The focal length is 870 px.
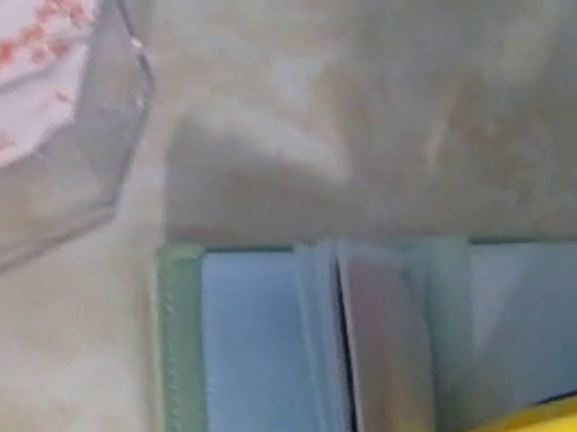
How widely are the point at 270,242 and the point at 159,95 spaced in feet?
0.157

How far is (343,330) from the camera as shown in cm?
21.7

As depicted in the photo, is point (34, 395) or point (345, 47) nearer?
point (34, 395)

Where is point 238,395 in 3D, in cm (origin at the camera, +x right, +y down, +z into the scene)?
(-1.2, 4.3, 20.5)

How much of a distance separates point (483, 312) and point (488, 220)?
32 millimetres

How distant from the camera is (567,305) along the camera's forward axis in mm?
271

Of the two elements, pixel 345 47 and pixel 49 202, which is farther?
pixel 345 47

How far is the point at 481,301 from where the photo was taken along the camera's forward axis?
252 millimetres

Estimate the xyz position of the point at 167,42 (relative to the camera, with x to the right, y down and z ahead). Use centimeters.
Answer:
(-3.1, -4.5, 22.2)

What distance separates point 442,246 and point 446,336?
1.03 inches

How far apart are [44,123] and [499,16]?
16.2cm

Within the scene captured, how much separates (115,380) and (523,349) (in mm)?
120

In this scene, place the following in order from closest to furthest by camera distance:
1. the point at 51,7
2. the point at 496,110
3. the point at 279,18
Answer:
the point at 51,7, the point at 279,18, the point at 496,110

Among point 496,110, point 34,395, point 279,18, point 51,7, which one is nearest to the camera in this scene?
point 51,7

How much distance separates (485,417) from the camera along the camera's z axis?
24.5 cm

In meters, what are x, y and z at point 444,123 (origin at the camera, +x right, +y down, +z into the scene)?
(0.045, -0.027, 0.268)

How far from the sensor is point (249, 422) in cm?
20.5

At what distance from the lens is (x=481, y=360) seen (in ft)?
0.813

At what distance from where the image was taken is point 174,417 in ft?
0.655

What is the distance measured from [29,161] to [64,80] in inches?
1.07

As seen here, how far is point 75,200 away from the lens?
198 millimetres

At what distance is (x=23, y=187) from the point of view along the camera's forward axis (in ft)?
0.627
